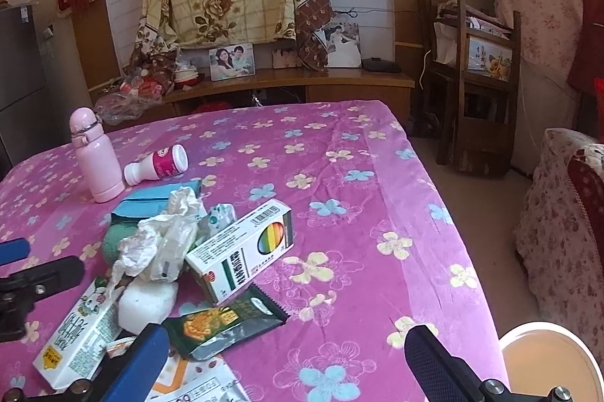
The medicine box measures 5 centimetres across.
Measured from the camera, the purple flowered table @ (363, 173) is 39 centimetres away.
The estimated distance from the purple flowered table to the medicine box @ (243, 253) is 24 centimetres.
